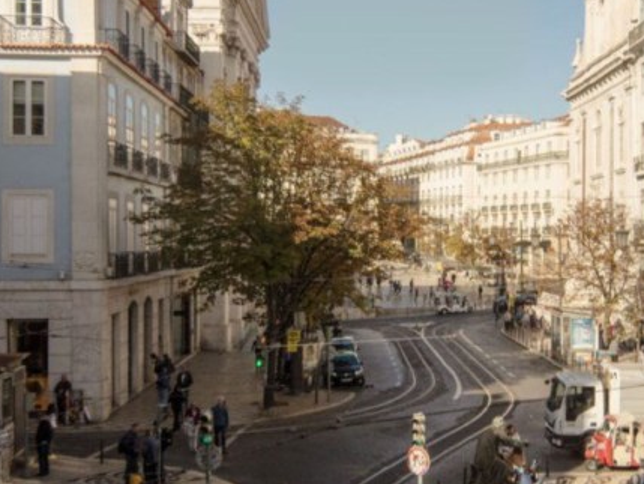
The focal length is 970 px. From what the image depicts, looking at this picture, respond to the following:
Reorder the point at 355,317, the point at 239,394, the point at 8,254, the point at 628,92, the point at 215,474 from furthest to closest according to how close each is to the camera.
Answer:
the point at 355,317 → the point at 628,92 → the point at 239,394 → the point at 8,254 → the point at 215,474

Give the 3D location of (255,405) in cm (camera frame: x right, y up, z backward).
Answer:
(-248, -629, -3799)

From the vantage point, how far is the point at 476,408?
36.7 m

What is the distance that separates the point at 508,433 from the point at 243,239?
70.1ft

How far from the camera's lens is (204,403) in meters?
37.9

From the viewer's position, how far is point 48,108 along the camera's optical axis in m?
33.7

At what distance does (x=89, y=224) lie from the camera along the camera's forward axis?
3368 centimetres

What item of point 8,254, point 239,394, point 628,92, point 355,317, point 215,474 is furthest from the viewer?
point 355,317

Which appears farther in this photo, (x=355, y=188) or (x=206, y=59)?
(x=206, y=59)

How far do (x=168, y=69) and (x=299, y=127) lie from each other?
38.6ft

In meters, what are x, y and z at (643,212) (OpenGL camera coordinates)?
(17.07, 1.59, -49.88)

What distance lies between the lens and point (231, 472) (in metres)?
27.0

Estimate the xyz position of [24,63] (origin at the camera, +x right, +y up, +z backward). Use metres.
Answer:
(-9.52, 5.77, -33.52)

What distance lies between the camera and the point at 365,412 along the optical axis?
36469 mm

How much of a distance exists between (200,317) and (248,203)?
21198mm

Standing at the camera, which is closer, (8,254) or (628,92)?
(8,254)

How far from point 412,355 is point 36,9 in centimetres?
2810

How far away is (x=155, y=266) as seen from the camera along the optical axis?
41.3 meters

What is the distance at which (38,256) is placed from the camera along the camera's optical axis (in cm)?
3359

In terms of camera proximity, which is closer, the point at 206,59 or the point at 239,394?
the point at 239,394

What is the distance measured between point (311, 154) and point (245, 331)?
91.5 feet

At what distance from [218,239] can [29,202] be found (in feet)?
21.3

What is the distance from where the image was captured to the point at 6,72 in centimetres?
3353
